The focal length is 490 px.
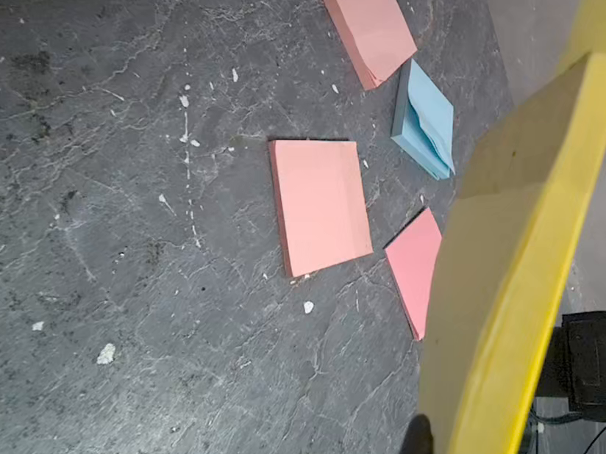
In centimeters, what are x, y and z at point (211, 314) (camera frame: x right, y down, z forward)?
(-4.0, 3.8, 26.8)

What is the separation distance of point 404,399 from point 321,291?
4.35 inches

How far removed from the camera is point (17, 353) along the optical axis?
214 millimetres

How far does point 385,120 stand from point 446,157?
0.240ft

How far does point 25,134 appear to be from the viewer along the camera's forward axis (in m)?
0.221

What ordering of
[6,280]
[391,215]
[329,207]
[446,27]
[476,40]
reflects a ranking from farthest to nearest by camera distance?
[476,40], [446,27], [391,215], [329,207], [6,280]

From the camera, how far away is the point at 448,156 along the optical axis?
433mm

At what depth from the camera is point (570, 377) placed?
0.410 m

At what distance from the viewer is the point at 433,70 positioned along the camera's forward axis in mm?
459

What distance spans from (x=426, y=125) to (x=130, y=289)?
26.3cm

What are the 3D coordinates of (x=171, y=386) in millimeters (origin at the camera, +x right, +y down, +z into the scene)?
(-52, 63, 251)

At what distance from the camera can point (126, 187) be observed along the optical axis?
0.802ft

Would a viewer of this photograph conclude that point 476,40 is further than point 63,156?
Yes

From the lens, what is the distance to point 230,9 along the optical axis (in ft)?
0.962

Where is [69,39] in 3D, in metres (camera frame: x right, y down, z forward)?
(-0.091, -0.074, 0.234)

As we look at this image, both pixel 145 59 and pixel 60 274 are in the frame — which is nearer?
pixel 60 274

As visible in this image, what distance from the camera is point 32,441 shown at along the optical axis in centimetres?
21.5

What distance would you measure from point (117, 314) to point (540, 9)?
62.3 cm

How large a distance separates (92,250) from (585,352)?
0.366 metres

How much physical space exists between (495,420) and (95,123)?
215mm

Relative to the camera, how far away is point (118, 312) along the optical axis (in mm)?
238

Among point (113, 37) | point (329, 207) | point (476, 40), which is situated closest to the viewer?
point (113, 37)

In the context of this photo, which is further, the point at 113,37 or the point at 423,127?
the point at 423,127
